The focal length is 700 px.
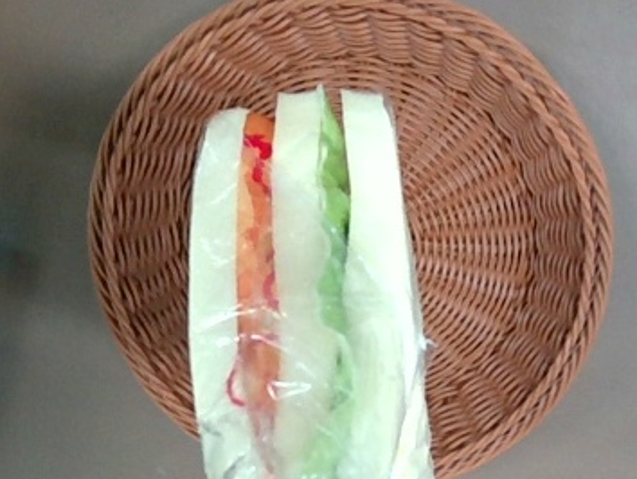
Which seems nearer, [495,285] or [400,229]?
[400,229]

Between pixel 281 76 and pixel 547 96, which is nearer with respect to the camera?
pixel 547 96

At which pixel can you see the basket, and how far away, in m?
[519,204], 0.412 m

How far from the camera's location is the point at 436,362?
1.439 feet

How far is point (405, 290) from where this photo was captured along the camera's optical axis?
138mm

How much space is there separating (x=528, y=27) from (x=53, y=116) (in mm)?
296

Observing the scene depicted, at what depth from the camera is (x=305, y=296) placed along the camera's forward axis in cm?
13.3

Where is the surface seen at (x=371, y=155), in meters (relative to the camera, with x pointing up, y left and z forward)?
(0.018, -0.012, 0.152)

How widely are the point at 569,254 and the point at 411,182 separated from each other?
0.102m

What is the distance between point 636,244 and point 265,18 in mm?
256

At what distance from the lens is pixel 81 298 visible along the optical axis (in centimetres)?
48.8

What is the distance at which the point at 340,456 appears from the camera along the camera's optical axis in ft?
0.407

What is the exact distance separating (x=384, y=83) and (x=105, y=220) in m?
0.175

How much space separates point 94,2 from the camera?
446 mm

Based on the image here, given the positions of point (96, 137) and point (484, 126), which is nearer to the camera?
point (484, 126)

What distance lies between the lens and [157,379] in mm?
430

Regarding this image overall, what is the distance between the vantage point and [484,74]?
37.2 centimetres

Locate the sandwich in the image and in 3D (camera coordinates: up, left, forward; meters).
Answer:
[306,330], at (-0.017, 0.002, 0.130)

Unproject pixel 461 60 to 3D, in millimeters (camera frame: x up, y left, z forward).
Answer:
(96, -77, 373)
